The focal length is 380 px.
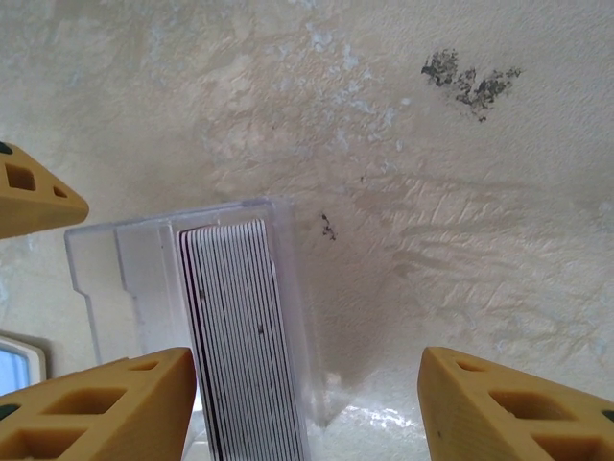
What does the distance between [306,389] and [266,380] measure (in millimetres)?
92

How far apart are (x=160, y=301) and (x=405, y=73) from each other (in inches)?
6.04

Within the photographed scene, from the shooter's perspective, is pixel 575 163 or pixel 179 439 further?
pixel 575 163

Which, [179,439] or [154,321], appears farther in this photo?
[154,321]

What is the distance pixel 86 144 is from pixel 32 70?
56 millimetres

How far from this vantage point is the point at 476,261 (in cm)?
13.7

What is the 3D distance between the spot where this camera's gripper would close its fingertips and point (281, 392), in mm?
13

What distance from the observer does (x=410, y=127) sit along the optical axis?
141 millimetres

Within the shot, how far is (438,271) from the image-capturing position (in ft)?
0.47

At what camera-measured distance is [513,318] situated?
5.31 inches

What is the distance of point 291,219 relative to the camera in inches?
6.34

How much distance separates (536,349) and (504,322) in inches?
0.55

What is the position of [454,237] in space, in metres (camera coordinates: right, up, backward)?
(0.055, -0.004, -0.139)

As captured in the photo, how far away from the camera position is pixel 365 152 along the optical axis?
14.7cm

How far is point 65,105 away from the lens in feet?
0.66

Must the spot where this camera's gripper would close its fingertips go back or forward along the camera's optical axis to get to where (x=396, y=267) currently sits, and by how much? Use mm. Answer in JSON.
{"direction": "forward", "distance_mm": 54}

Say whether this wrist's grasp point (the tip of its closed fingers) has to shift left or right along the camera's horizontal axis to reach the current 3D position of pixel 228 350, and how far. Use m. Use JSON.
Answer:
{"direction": "left", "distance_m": 0.018}

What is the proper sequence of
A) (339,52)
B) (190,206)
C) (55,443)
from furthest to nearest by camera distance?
(190,206) > (339,52) > (55,443)

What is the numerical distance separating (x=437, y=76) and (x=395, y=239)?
6.1cm

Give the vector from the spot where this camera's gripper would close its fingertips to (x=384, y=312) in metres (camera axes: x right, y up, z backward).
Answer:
(0.031, 0.000, -0.058)

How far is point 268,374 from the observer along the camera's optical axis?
82 millimetres

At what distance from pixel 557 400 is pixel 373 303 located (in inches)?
3.45

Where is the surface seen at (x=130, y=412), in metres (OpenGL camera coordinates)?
(-0.030, -0.031, -0.064)

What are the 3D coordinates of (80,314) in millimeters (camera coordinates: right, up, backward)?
(-127, -49, -212)

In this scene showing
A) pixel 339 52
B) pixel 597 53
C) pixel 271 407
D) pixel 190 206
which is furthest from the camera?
pixel 190 206

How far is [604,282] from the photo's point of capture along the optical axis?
12.4 centimetres
